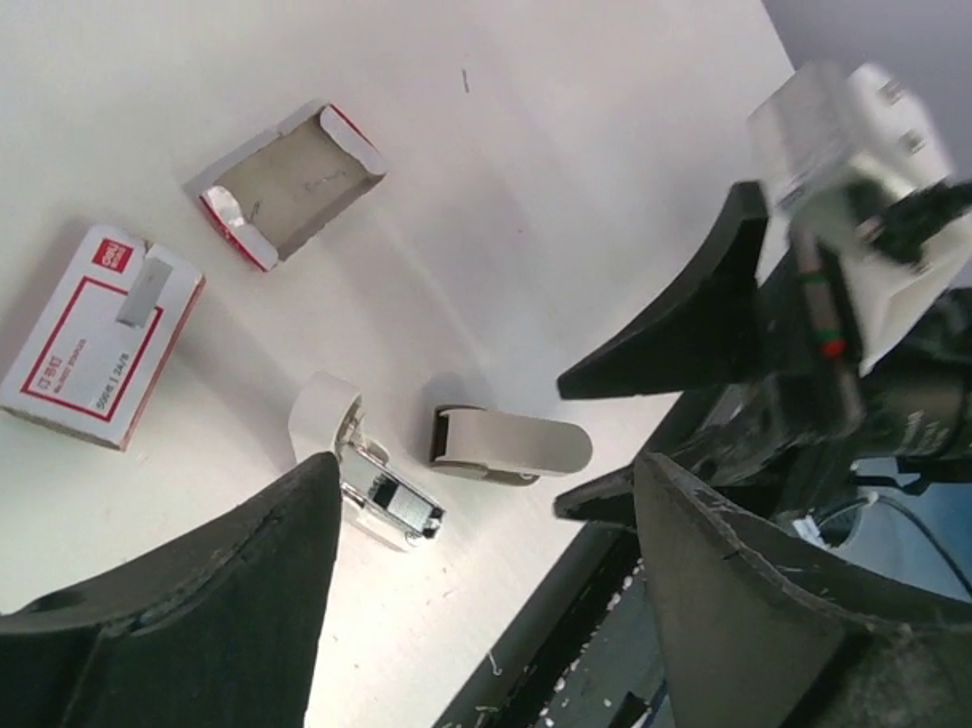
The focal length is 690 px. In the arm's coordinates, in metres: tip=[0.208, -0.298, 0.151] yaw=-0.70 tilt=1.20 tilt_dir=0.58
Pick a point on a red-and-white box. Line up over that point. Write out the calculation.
Red-and-white box: at (93, 356)
Spot straight below the gripper: (268, 502)
Offset right in the image ≈ -0.065 m
Offset up in the image ≈ 0.043 m
Image right, in the arm's axes = (cos(yaw), sin(yaw)) = (cos(-0.70), sin(-0.70)) = (0.765, -0.644)
Image up, in the arm's axes = (-sin(yaw), cos(yaw)) = (0.644, 0.765)
Move = offset right × image right + offset up × image up = -0.065 × (0.765, -0.644) + 0.043 × (0.644, 0.765) = (-0.022, 0.075) m
Target = tip + move = (0.208, -0.298) + (-0.022, 0.075) = (0.186, -0.223) m
Distance to move = √((-0.022)² + 0.075²) = 0.078 m
Lined up before the move (within 0.02 m)? 0.078 ≥ 0.02, so no
